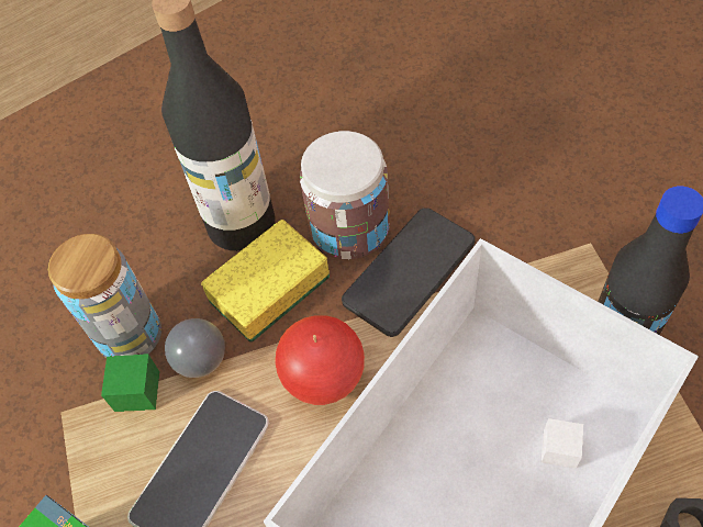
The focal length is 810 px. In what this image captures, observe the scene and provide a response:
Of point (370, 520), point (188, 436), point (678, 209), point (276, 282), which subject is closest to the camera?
point (678, 209)

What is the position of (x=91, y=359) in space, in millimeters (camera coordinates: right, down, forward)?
(-259, 96, 807)

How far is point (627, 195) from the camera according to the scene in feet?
2.855

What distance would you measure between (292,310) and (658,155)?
0.440m

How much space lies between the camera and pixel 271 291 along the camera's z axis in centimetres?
79.2

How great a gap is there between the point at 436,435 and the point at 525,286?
15.9cm

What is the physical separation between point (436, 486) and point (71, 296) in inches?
14.06

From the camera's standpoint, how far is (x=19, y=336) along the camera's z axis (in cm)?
82.7

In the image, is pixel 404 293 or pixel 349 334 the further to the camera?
pixel 404 293

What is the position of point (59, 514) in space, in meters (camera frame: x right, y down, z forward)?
(-0.230, 0.198, 0.637)

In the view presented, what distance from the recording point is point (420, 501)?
0.709m

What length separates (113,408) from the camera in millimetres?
769

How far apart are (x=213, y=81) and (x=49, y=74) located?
1482 millimetres

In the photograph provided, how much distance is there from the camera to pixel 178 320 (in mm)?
825

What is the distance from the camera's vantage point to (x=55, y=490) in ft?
2.424

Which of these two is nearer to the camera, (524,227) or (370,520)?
(370,520)

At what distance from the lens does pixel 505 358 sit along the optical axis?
77.5 cm
